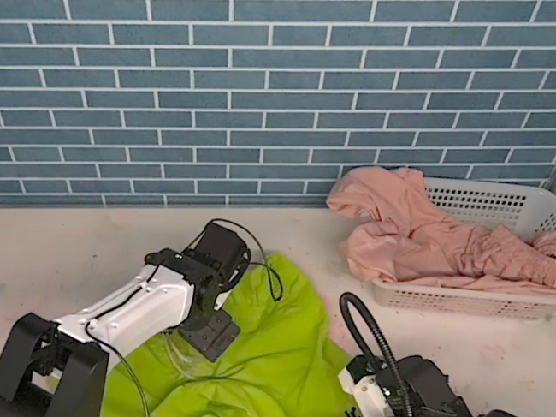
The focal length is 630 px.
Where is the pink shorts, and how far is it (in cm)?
(391, 231), 110.2 cm
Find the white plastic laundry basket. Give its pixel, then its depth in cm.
(534, 210), 114.9 cm
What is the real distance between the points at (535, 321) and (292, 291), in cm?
41.6
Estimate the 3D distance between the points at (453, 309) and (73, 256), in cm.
68.3
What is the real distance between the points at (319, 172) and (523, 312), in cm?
44.5
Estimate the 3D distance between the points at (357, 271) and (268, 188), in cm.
32.9
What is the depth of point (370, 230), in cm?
103.8
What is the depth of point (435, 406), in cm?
65.1
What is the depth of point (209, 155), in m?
1.193
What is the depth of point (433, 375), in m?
0.658
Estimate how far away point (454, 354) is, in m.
1.036
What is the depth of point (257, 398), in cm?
91.2
